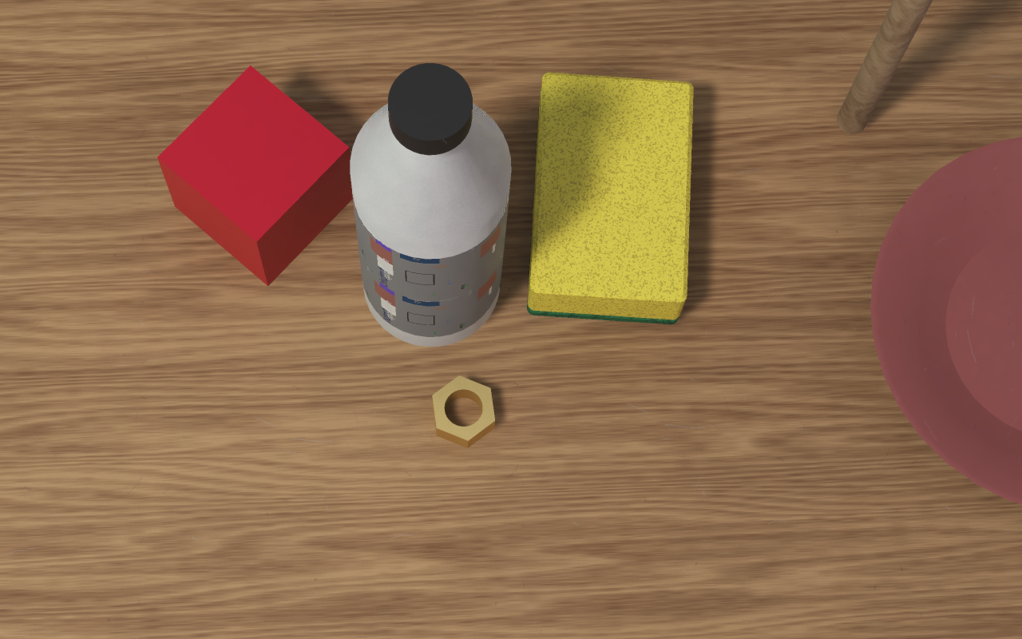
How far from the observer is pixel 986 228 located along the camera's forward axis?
867mm

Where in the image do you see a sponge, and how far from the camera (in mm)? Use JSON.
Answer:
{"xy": [611, 199], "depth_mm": 835}

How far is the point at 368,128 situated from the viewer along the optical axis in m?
0.719

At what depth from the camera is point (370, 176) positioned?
711mm

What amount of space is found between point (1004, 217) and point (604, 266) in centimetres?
19.2

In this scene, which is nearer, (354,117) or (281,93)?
(281,93)

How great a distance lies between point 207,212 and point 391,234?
0.133 m

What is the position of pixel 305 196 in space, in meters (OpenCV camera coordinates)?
(-0.088, -0.052, 0.810)

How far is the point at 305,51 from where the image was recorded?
0.889 m

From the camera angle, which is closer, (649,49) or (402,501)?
(402,501)

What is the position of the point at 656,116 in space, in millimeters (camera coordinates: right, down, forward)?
(65, -91, 848)

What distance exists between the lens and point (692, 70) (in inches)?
35.17

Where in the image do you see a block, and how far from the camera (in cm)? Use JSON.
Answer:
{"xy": [258, 175], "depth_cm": 80.7}

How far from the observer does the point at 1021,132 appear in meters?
0.890

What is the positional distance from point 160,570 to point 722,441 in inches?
9.86

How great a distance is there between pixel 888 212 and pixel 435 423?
0.761 feet

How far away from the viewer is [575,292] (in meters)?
0.822

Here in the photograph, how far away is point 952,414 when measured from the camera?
0.834 metres
